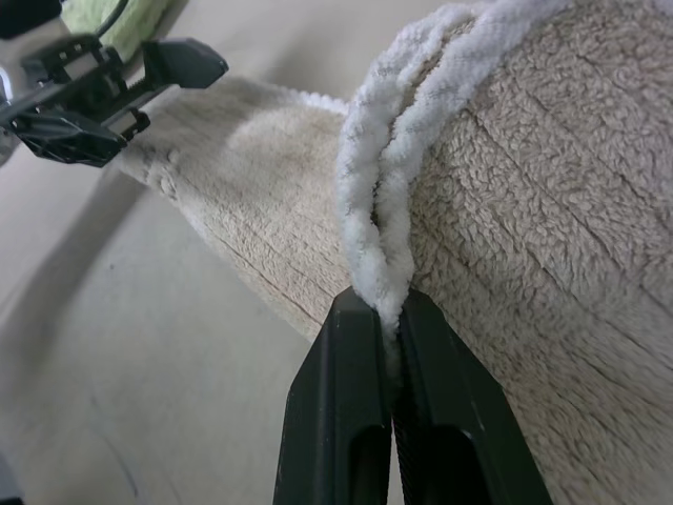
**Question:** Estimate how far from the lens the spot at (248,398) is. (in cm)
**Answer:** 18.9 centimetres

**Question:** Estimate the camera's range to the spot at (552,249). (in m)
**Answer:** 0.086 metres

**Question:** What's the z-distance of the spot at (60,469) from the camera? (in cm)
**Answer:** 21.8 centimetres

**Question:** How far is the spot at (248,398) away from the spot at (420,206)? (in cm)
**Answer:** 13.8 centimetres

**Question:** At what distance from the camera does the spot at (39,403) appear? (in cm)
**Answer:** 24.4 centimetres

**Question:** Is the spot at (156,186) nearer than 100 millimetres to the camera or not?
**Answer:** nope

